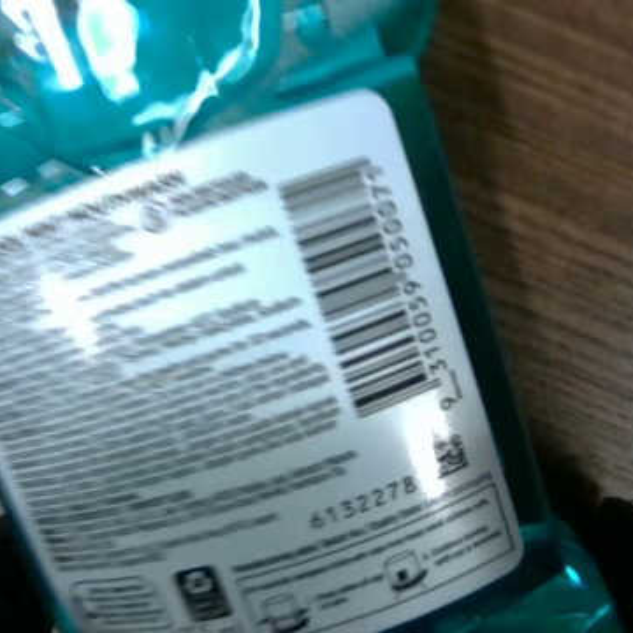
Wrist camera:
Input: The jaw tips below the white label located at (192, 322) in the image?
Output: yes
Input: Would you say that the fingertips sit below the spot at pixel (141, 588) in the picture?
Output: no
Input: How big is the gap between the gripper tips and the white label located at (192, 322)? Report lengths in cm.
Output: about 5.2 cm
